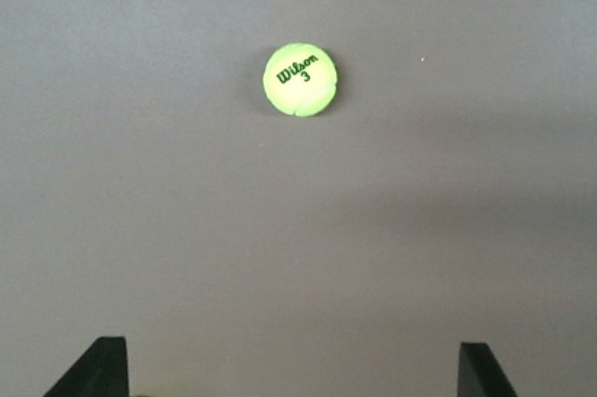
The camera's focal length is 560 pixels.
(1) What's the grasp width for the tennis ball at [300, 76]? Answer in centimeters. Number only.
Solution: 6.6
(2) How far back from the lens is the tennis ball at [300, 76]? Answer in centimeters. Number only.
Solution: 50.6
